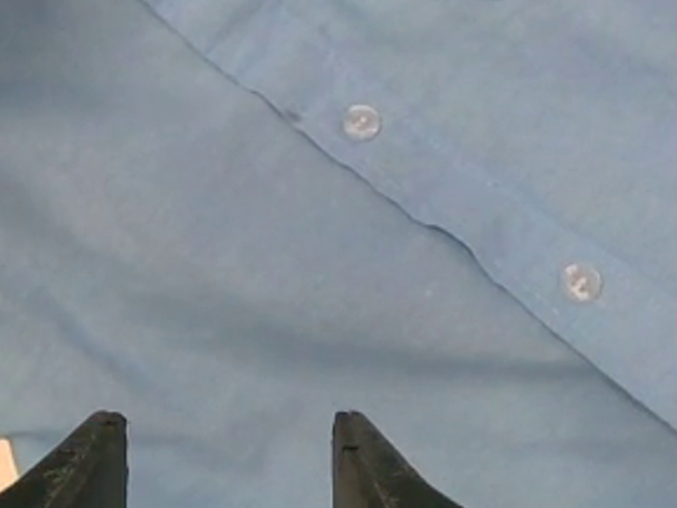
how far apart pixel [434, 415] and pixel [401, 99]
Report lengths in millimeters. Estimated: 95 mm.
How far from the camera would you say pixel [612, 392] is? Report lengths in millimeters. The depth is 268 mm.
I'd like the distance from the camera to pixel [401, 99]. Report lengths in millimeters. Pixel [401, 99] sits about 280 mm away.
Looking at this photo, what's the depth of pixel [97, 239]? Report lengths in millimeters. Roughly 299 mm from the viewpoint.
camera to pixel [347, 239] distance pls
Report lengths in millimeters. 278 mm, roughly.
